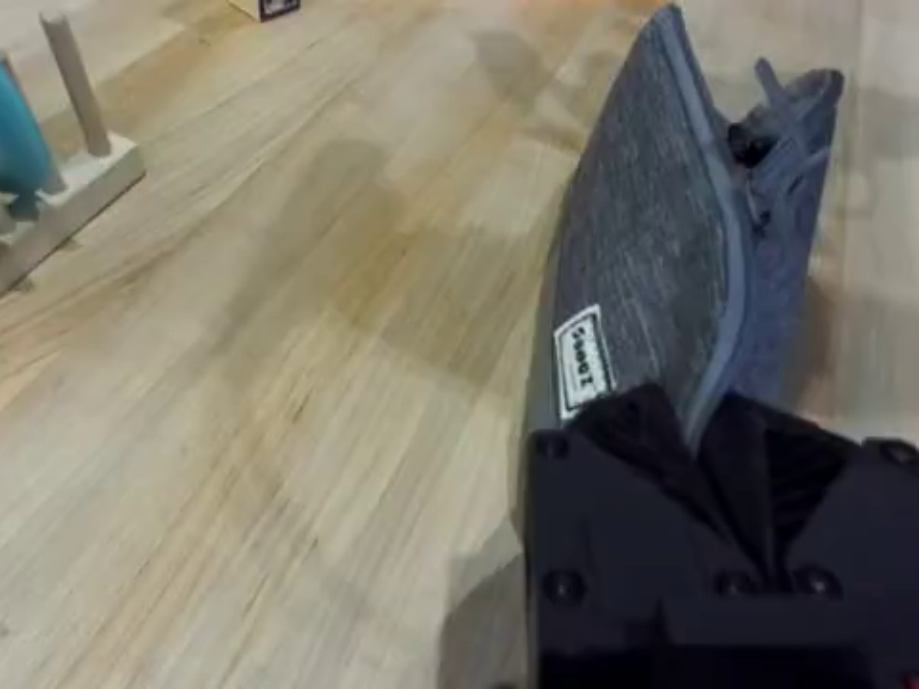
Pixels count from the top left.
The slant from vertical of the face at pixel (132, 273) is 90°.
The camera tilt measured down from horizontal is 52°.
